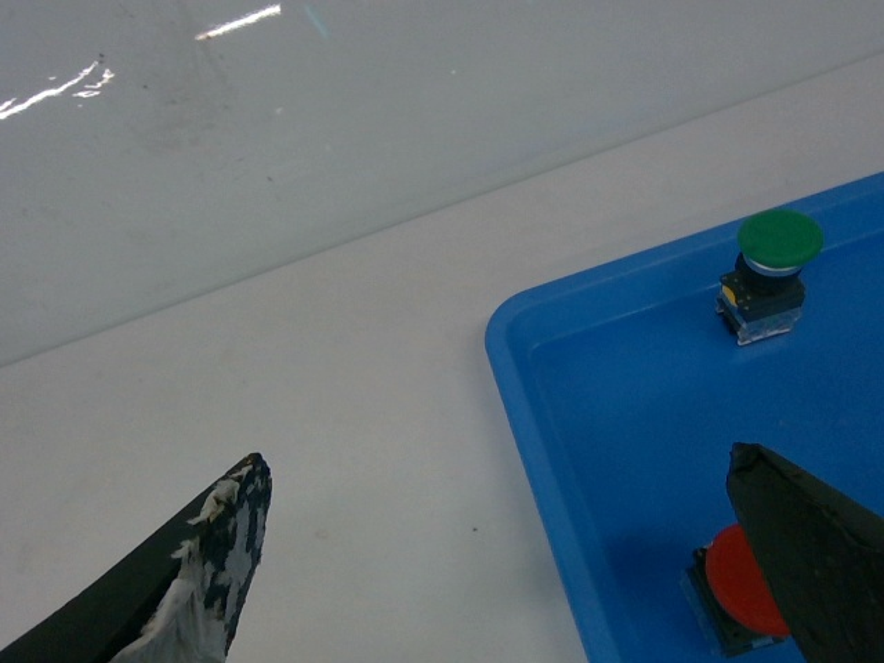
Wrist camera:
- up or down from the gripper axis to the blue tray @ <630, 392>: down
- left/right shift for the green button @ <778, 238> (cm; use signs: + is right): +15.5
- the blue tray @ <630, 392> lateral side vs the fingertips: right
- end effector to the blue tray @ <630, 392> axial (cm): 19.6
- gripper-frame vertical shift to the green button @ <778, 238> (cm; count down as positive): +2.2
